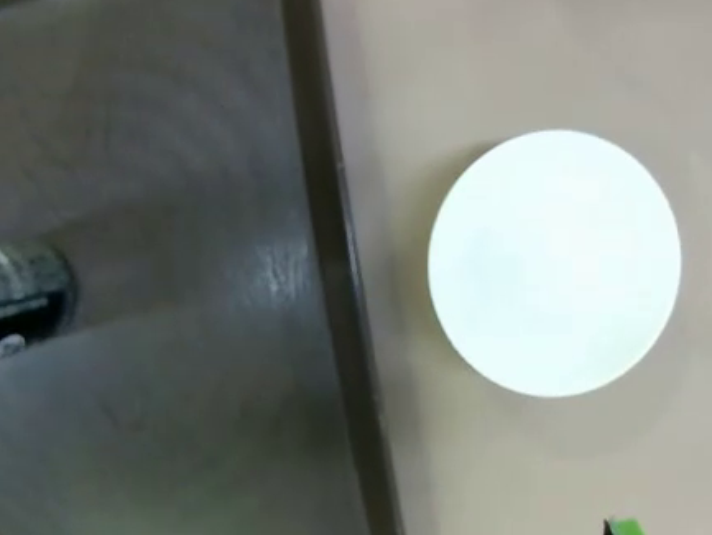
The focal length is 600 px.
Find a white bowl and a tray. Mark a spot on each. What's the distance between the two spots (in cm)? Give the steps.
White bowl: at (554, 246), depth ≈ 23.9 cm
Tray: at (127, 109), depth ≈ 23.5 cm
Difference in the image plane ≈ 19.6 cm
Depth difference = 23.9 − 23.5 = 0.4 cm
Total distance = √(difference in the image plane² + depth difference²) = √(19.6² + 0.4²) = 19.6 cm
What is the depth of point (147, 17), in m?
0.228
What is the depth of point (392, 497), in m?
0.271
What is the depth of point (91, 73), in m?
0.230
